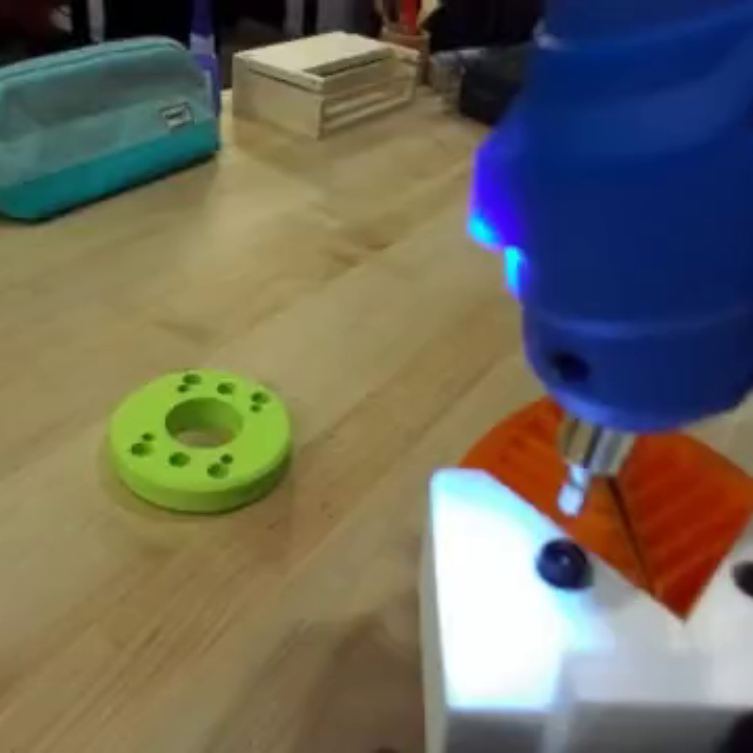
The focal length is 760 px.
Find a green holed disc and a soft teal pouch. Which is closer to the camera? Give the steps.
Green holed disc: at (197, 431), depth ~ 40.0 cm
Soft teal pouch: at (80, 122), depth ~ 57.0 cm
Depths: 40.0 < 57.0
Closer to the camera: green holed disc
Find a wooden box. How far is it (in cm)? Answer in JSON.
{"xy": [323, 82], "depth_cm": 72.9}
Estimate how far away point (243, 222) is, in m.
0.60
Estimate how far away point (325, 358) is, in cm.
47.5
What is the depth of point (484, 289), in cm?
57.3
